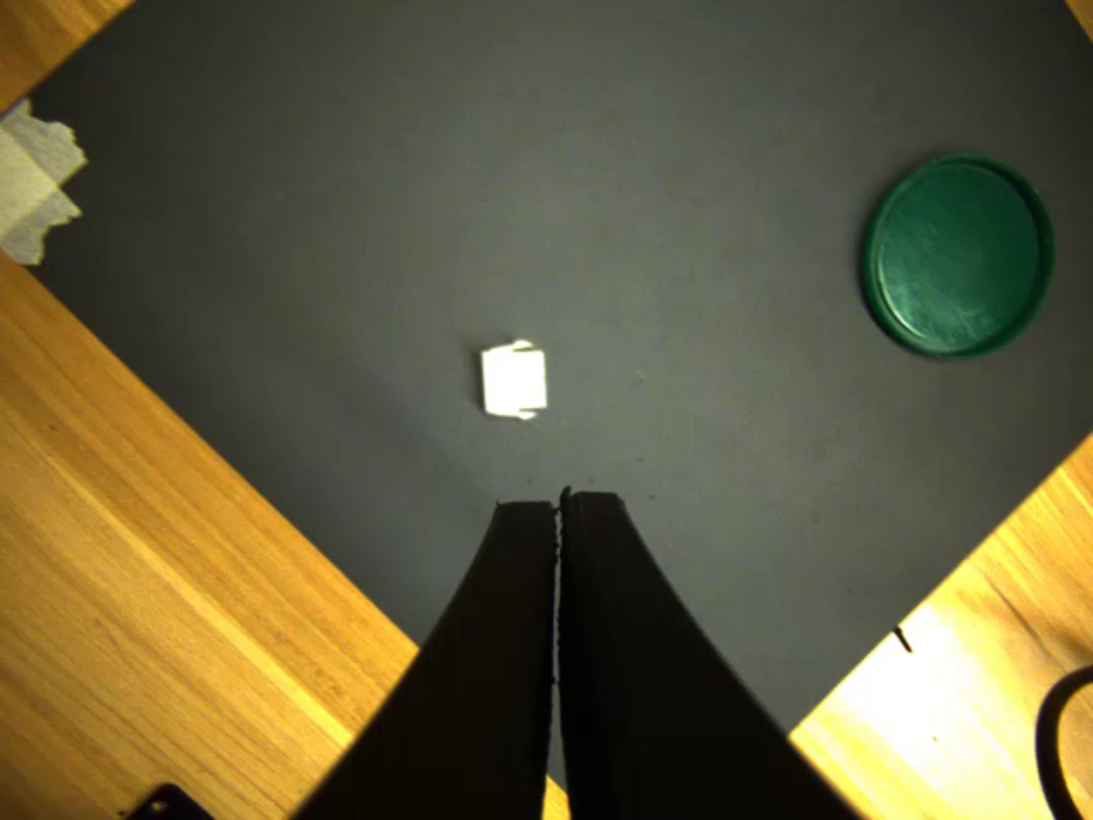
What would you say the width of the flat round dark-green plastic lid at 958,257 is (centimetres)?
7 cm wide.

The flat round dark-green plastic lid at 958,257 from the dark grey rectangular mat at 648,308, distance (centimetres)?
roughly 11 cm

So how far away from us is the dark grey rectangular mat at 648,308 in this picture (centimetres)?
Approximately 38 cm.

